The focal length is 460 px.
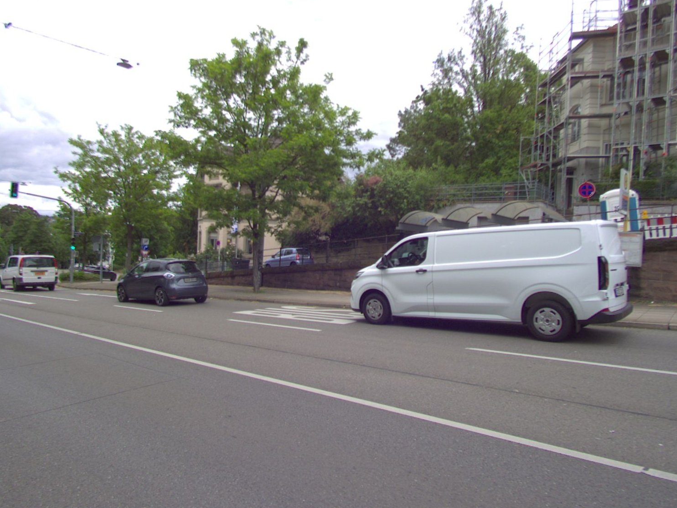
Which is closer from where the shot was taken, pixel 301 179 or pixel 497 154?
pixel 301 179

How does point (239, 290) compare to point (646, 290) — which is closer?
point (646, 290)

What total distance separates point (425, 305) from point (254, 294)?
1044 centimetres

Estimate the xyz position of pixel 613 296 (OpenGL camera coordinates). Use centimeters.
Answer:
(417, -63, -717)

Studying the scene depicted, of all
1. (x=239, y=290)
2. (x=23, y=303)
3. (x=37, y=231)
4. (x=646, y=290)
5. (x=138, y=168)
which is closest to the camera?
(x=646, y=290)

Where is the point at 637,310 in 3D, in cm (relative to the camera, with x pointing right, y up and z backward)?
(449, -83, -713)

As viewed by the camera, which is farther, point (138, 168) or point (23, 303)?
point (138, 168)

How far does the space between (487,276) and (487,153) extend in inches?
998

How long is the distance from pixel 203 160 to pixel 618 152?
20120 mm

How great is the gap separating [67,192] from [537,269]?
3923 cm

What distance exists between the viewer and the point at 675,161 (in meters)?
20.2

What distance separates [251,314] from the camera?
39.9 feet

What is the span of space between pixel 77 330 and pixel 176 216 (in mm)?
15825

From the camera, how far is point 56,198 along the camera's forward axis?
34.4 m

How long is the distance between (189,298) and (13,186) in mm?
20992

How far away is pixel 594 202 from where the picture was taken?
21.2 metres

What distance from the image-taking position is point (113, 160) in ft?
77.0

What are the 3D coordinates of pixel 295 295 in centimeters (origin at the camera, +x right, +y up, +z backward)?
(-164, -152, -1728)

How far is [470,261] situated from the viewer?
28.3 ft

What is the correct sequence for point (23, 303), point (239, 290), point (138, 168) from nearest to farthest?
point (23, 303)
point (239, 290)
point (138, 168)

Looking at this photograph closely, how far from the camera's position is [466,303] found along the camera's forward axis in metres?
8.62

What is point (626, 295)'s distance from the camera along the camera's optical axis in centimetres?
708

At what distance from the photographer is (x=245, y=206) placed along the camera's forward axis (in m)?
19.4
